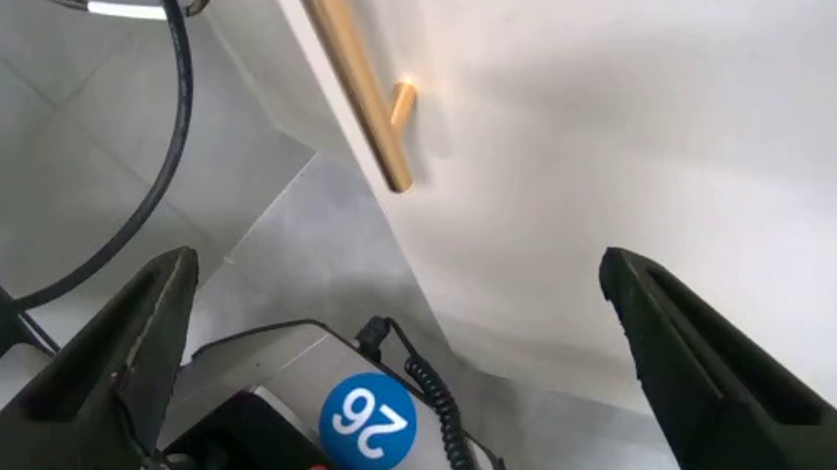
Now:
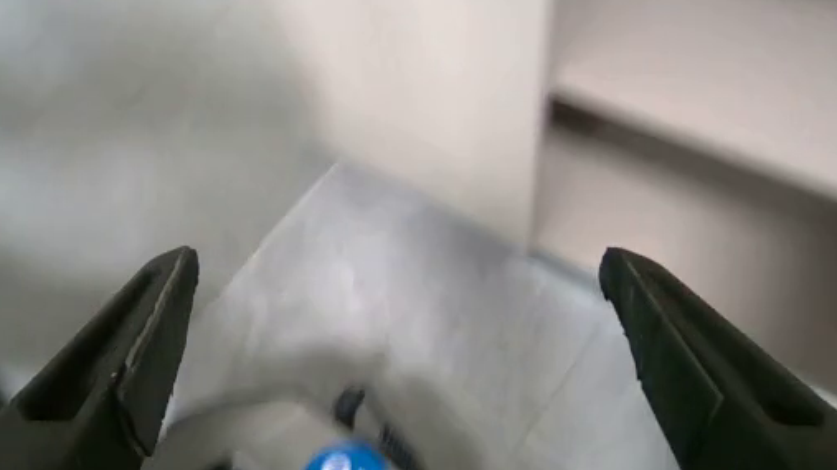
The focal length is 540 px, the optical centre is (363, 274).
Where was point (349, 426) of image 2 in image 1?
[375, 352]
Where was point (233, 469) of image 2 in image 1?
[256, 393]
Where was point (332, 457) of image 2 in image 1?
[356, 384]
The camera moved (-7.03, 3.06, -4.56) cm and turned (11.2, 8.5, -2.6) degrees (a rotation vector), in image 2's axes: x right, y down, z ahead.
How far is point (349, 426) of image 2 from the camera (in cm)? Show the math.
In image 1: (375, 352)
Lens distortion: small
With the camera's turn undone = (375, 352) rotated by (-11.2, -8.5, 2.6) degrees = (287, 464)
Shift in x = 287 − 349 = -62 px
Pixels from centre = 287 − 363 = -76 px
Depth = (focal length × move right − pixels from centre × move ahead) / shift = (540 × (-7.03) − (-76) × (-4.56)) / (-62) = (-3796.2 − 346.56) / (-62) = -4142.76 / (-62) = 66.8 cm
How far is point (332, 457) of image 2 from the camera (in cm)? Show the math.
In image 1: (356, 384)
Lens distortion: small
With the camera's turn undone = (356, 384) rotated by (-11.2, -8.5, 2.6) degrees = (264, 500)
Shift in x = 264 − 332 = -68 px
Pixels from centre = 264 − 363 = -99 px
Depth = (focal length × move right − pixels from centre × move ahead) / shift = (540 × (-7.03) − (-99) × (-4.56)) / (-68) = (-3796.2 − 451.44) / (-68) = -4247.64 / (-68) = 62.5 cm
